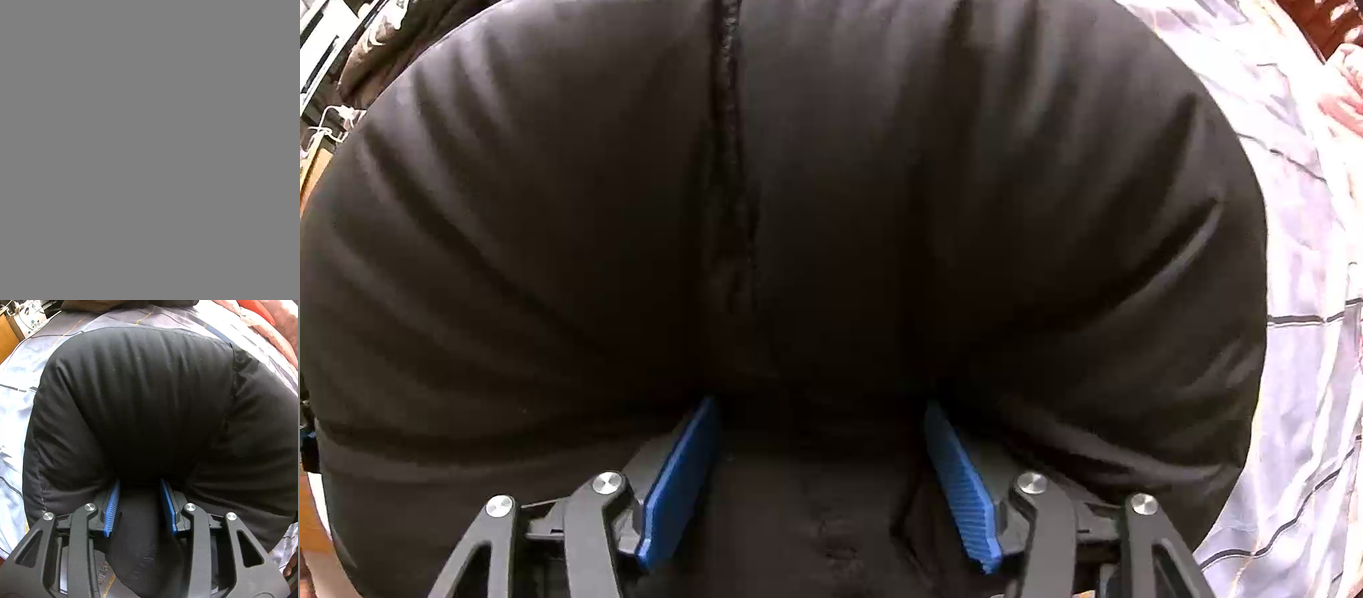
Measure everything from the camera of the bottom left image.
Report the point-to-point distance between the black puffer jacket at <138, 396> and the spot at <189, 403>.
1.3 in

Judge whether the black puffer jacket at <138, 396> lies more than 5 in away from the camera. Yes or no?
no

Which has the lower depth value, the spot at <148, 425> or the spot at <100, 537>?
the spot at <100, 537>

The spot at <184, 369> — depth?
3.0 in

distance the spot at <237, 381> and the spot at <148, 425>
3.1 in

